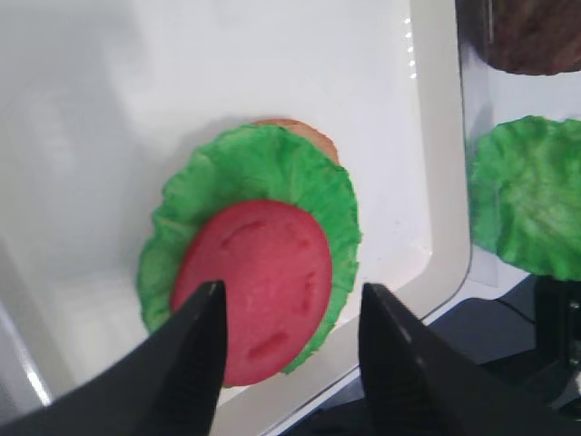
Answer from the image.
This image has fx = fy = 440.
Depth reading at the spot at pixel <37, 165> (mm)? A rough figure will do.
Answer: 163
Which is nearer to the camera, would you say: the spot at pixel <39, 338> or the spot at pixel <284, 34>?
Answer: spot at pixel <39, 338>
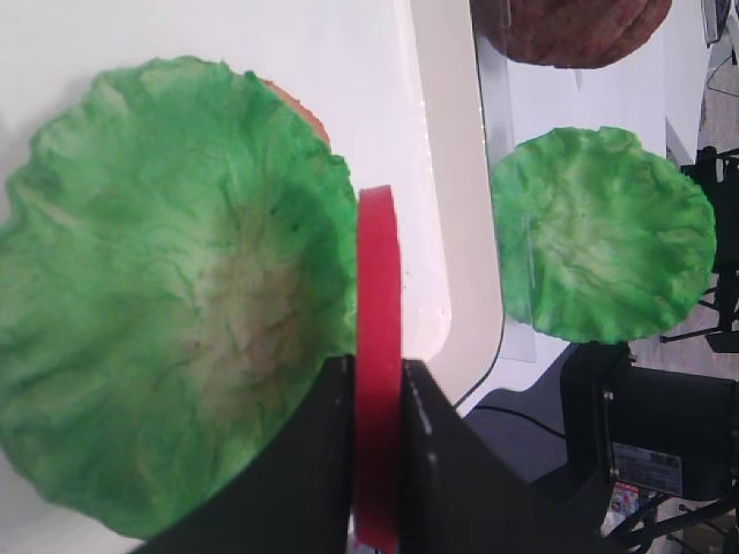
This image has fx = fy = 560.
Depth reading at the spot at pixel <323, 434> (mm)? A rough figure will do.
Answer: 86
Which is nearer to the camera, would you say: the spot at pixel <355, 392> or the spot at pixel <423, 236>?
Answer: spot at pixel <355, 392>
